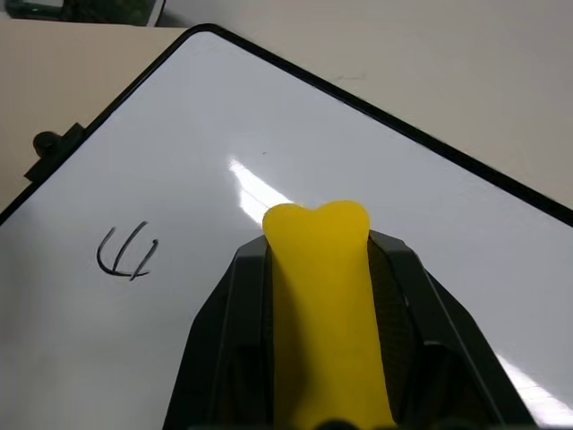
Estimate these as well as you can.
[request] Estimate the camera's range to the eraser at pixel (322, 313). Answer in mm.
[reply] approx. 89 mm
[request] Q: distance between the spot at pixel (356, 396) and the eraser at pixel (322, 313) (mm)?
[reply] approx. 20 mm
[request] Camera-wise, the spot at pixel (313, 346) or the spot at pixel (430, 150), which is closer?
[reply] the spot at pixel (313, 346)
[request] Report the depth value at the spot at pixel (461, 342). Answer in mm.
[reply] approx. 62 mm
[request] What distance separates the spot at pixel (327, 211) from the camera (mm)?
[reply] approx. 101 mm
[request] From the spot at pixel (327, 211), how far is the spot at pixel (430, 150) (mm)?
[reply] approx. 45 mm
